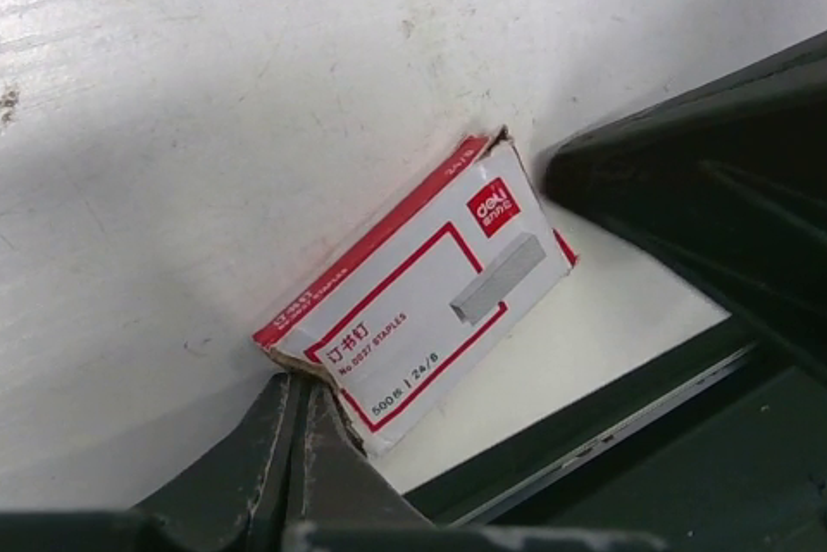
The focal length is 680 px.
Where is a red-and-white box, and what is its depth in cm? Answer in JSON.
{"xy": [416, 302], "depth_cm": 14.8}
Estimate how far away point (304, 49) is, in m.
0.136
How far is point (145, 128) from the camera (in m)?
0.127
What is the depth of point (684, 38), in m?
0.174
